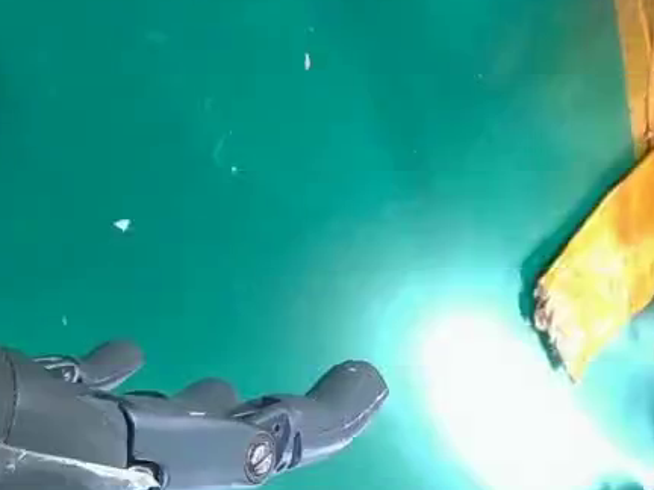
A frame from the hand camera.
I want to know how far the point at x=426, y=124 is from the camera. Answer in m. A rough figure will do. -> Roughly 0.29 metres
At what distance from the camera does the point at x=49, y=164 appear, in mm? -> Roughly 185 millimetres
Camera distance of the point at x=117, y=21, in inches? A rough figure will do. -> Roughly 7 inches
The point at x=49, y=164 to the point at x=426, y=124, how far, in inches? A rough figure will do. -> Roughly 6 inches
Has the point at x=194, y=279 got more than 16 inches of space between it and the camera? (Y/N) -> N
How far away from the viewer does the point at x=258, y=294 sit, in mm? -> Roughly 265 millimetres
